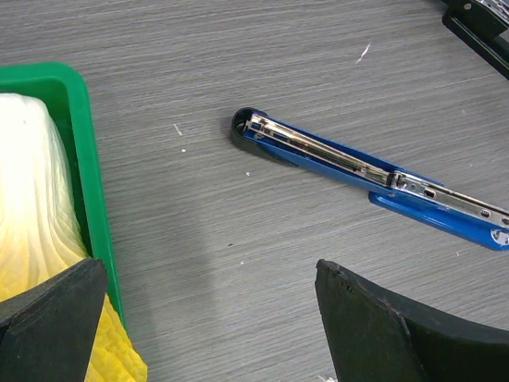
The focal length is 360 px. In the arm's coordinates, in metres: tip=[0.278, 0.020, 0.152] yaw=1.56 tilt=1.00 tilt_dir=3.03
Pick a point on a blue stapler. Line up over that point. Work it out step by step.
Blue stapler: at (396, 189)
Going straight down, the gripper lands at: (184, 266)
Error right in the image ≈ 0.170 m
Error up in the image ≈ 0.063 m
Image right, in the arm's axes = (cos(yaw), sin(yaw)) = (cos(1.56), sin(1.56)) = (0.011, 1.000)
Image up, in the arm's axes = (-sin(yaw), cos(yaw)) = (-1.000, 0.011)
Move = error right × image right + error up × image up = 0.170 × (0.011, 1.000) + 0.063 × (-1.000, 0.011) = (-0.061, 0.171) m
Target = tip + move = (0.278, 0.020) + (-0.061, 0.171) = (0.217, 0.191) m
Distance to move = √((-0.061)² + 0.171²) = 0.182 m
Lined up to begin with (within 0.02 m)? 0.182 ≥ 0.02, so no
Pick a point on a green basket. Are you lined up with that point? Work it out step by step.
Green basket: at (51, 82)
Going straight down, the gripper lands at: (184, 266)
Error right in the image ≈ -0.088 m
Error up in the image ≈ 0.112 m
Image right, in the arm's axes = (cos(yaw), sin(yaw)) = (cos(1.56), sin(1.56)) = (0.011, 1.000)
Image up, in the arm's axes = (-sin(yaw), cos(yaw)) = (-1.000, 0.011)
Move = error right × image right + error up × image up = -0.088 × (0.011, 1.000) + 0.112 × (-1.000, 0.011) = (-0.113, -0.087) m
Target = tip + move = (0.278, 0.020) + (-0.113, -0.087) = (0.165, -0.067) m
Distance to move = √((-0.113)² + (-0.087)²) = 0.143 m
Lined up (within 0.02 m)? 0.143 ≥ 0.02, so no
